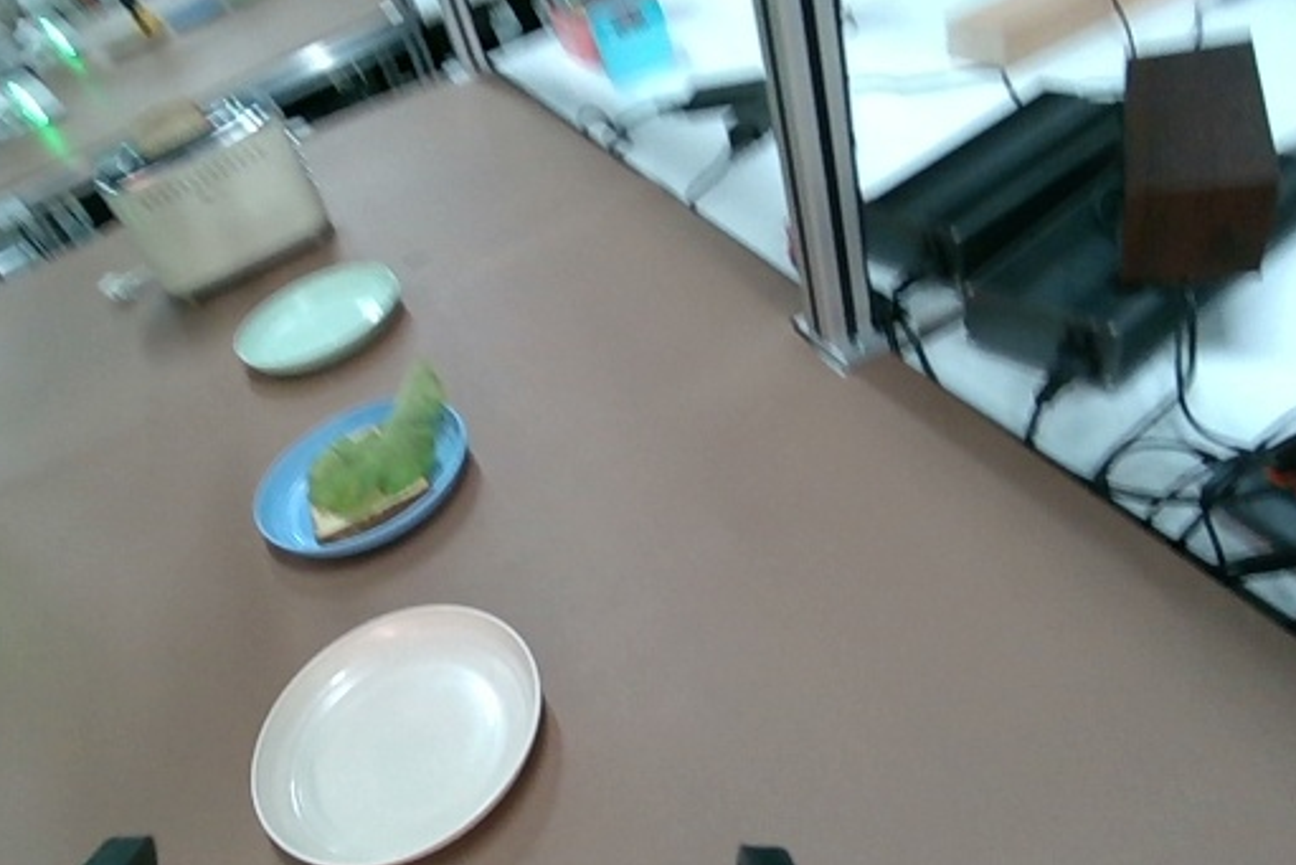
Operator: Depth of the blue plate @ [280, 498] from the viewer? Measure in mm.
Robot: roughly 871 mm
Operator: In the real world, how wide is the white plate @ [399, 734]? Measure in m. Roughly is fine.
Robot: roughly 0.20 m
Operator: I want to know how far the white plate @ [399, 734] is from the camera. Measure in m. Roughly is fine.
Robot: roughly 0.64 m
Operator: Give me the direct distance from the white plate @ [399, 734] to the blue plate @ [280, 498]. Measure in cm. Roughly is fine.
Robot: roughly 31 cm
